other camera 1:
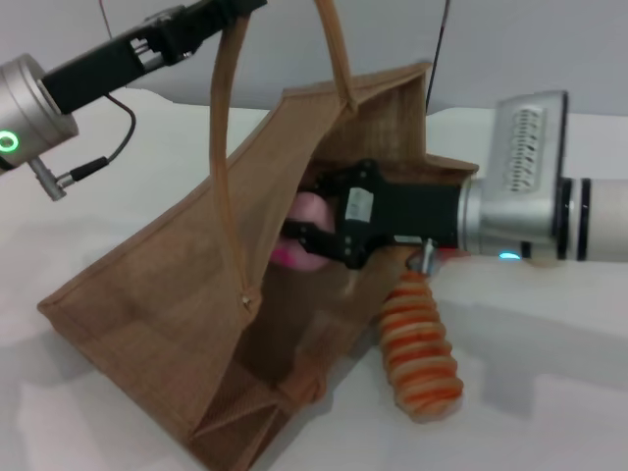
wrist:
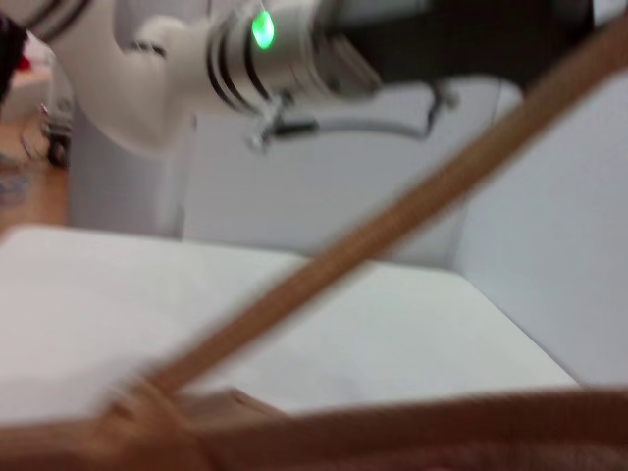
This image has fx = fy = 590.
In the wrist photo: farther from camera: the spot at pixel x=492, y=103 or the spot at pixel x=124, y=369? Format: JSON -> {"value": "spot at pixel x=492, y=103"}
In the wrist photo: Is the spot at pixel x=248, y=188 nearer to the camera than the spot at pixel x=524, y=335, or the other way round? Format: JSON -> {"value": "spot at pixel x=524, y=335"}
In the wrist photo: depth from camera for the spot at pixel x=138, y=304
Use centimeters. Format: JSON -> {"value_cm": 55.2}
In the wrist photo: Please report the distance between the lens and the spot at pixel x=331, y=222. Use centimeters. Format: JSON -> {"value_cm": 80.0}
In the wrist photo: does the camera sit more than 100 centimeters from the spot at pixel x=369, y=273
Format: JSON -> {"value": false}
